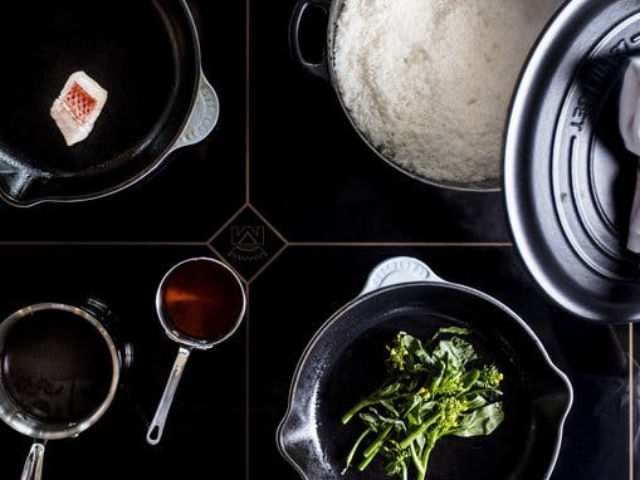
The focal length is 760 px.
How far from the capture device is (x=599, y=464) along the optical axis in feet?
3.39

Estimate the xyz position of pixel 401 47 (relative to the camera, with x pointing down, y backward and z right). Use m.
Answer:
(-0.23, -0.92, 0.10)

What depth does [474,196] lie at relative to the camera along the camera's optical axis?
3.29 ft

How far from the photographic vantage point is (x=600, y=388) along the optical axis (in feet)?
3.38

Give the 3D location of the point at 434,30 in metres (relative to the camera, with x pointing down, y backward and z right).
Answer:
(-0.25, -0.93, 0.14)

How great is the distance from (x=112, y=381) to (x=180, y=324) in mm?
108

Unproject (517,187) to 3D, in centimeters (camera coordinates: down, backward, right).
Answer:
(-5, -77, 19)

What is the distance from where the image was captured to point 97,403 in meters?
0.94

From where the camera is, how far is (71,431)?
899 mm

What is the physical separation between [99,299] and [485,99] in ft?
1.79

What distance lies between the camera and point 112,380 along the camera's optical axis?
2.98 ft

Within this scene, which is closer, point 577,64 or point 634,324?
point 577,64

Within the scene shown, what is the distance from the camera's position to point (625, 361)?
1030 mm

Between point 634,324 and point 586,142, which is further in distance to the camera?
point 634,324

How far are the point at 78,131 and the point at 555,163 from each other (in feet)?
1.87

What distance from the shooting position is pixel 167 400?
3.02 ft

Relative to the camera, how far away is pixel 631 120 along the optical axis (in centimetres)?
77

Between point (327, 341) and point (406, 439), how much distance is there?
15 cm

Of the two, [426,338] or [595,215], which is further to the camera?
[426,338]

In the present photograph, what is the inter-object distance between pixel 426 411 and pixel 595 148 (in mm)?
365

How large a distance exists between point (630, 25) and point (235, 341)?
0.58 meters
